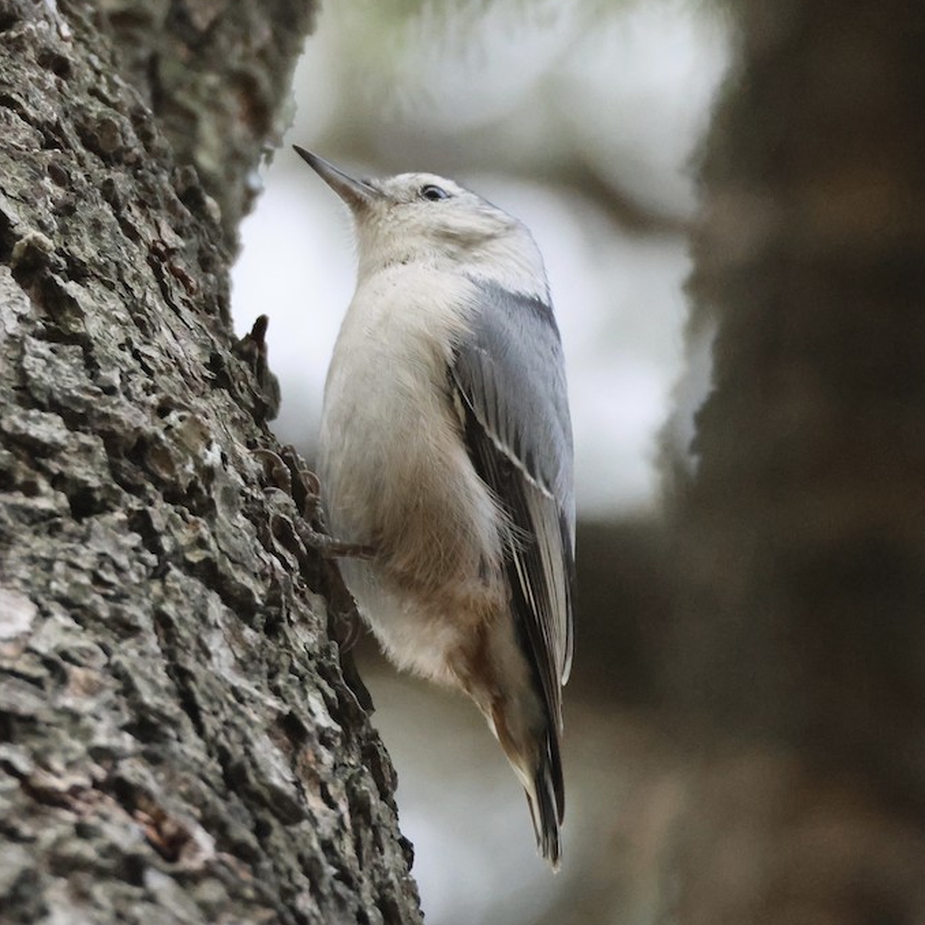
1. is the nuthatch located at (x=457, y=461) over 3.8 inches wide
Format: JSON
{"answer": false}
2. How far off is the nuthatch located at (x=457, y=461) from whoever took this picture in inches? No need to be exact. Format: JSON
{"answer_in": 16}
